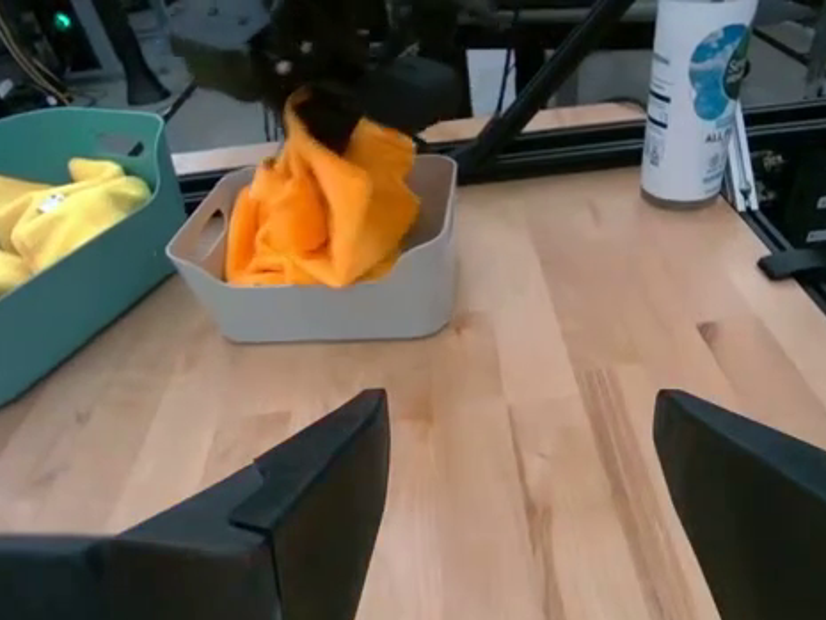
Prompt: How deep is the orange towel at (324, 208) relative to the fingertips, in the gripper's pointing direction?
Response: 0.277 m.

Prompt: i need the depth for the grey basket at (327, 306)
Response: 0.398 m.

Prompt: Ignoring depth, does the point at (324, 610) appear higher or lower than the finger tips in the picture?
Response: Lower.

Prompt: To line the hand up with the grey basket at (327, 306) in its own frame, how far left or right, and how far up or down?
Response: 0.112 m to the left; 0.068 m down.

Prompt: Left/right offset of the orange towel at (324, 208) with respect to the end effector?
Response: 0.108 m to the left.

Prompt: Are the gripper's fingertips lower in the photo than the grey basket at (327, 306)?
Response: Yes.

